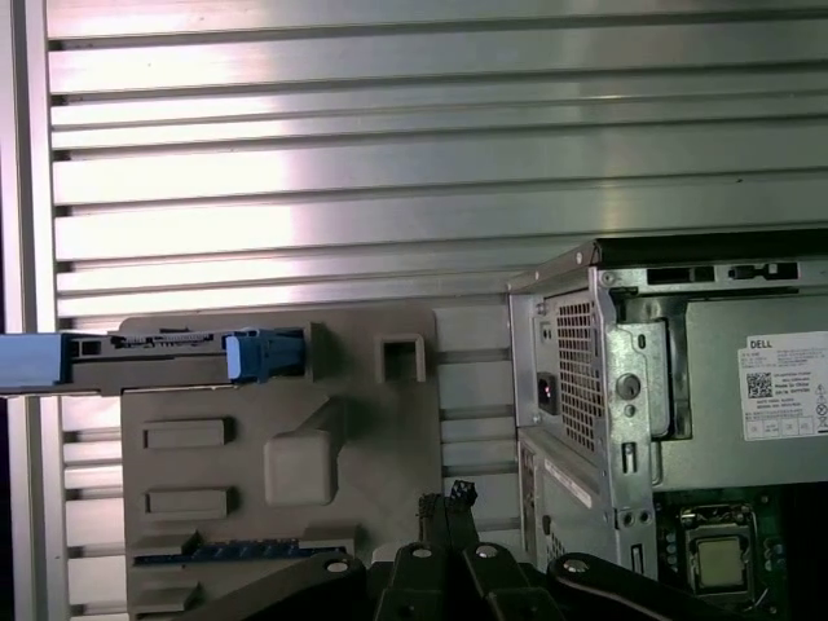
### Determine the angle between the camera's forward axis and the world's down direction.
3°

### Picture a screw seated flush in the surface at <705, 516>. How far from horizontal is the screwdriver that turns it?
82°

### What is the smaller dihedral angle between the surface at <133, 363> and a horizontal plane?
1°

